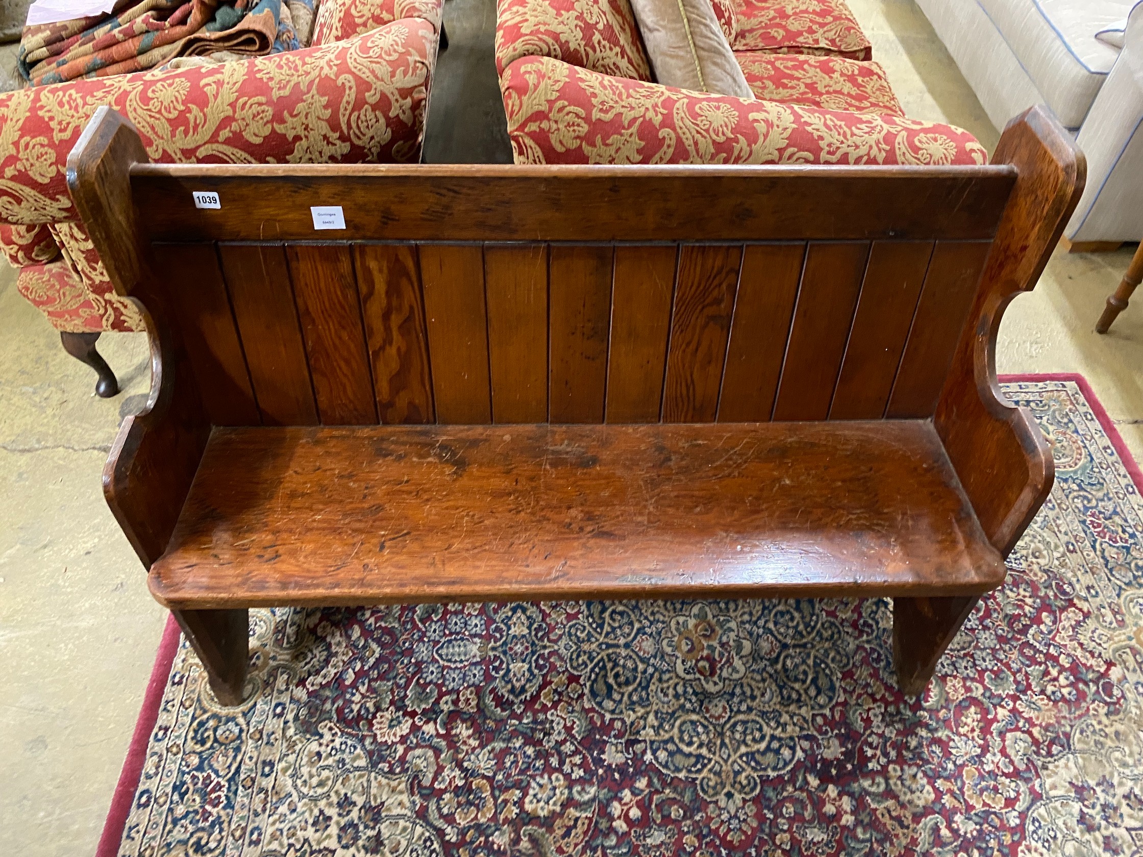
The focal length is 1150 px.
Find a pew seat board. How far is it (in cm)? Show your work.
Location: (573, 517)
Opposite edges: (178, 522), (967, 511)
Span in pixels = √((967 - 178)² + (522 - 511)²) = 789 px
Actual span ≈ 124.1 cm
Distance = focal length × actual span / span in pixels = 1150 × 124.1 / 789 = 180.9 cm
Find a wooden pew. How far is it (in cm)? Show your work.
Location: (576, 383)
Opposite edges: (158, 383), (994, 376)
Span in pixels = √((994 - 158)² + (383 - 376)²) = 836 px
Actual span ≈ 129.1 cm
Distance = focal length × actual span / span in pixels = 1150 × 129.1 / 836 = 177.6 cm
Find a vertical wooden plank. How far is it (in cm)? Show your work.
Location: (210, 332)
Opposite edges: (183, 246), (238, 424)
Span in pixels = √((238 - 183)² + (424 - 246)²) = 186 px
Actual span ≈ 28.9 cm
Distance = focal length × actual span / span in pixels = 1150 × 28.9 / 186 = 178.7 cm
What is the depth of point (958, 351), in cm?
183.8
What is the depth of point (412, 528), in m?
1.780
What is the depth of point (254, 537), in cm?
176.0
